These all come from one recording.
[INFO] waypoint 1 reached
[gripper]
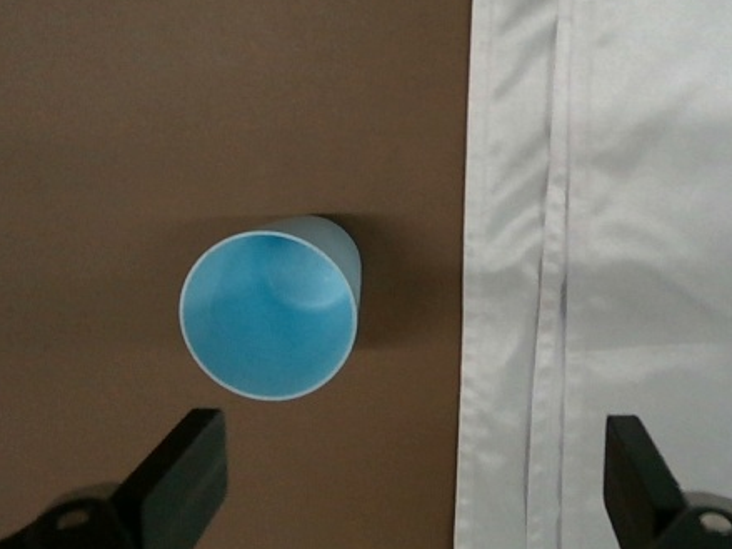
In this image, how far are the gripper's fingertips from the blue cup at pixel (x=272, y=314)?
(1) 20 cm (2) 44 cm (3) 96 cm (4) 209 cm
(1) 20 cm
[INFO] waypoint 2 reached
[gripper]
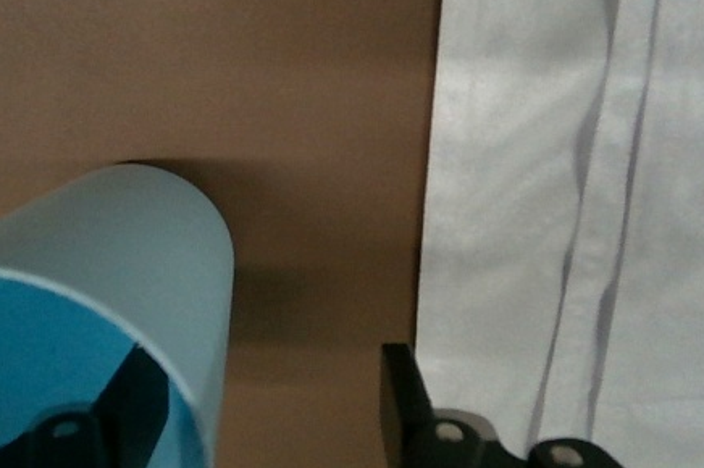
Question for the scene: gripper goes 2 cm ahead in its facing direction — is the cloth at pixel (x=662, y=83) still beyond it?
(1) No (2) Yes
(1) No
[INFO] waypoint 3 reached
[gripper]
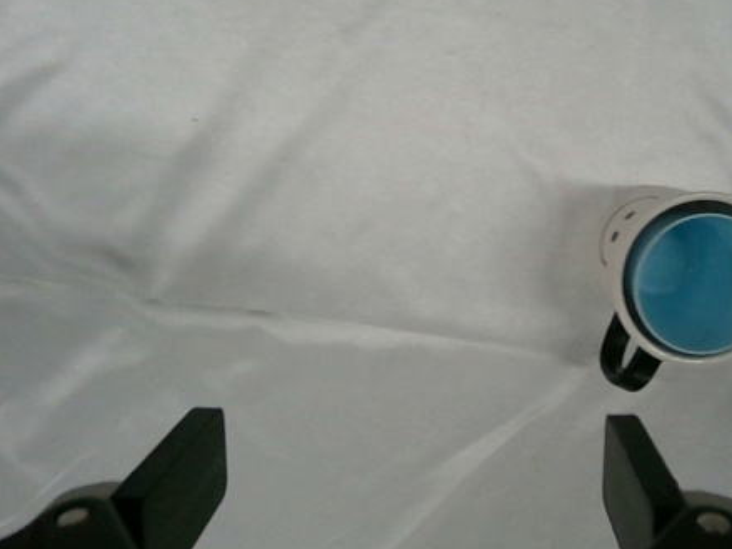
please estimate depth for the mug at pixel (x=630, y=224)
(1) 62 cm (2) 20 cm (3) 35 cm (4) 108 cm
(3) 35 cm
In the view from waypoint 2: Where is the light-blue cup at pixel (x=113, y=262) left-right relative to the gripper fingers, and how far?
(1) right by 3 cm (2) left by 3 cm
(2) left by 3 cm
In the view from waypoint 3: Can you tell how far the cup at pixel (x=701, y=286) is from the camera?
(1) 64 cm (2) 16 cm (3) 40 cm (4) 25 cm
(3) 40 cm
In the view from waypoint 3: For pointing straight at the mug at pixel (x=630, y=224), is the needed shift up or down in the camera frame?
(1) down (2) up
(2) up
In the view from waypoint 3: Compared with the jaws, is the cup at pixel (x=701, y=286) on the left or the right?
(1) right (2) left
(1) right
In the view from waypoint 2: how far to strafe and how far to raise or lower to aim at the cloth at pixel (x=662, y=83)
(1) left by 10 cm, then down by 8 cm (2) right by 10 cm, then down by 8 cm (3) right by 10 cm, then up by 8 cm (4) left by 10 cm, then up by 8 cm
(3) right by 10 cm, then up by 8 cm
